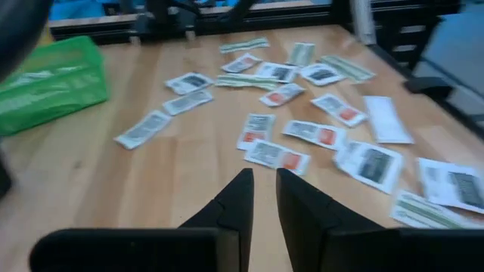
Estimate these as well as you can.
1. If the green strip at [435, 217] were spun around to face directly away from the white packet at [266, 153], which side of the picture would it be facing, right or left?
Right
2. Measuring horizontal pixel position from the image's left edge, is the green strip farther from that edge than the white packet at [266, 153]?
Yes
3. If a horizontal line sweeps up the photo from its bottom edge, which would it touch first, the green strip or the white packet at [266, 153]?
The green strip
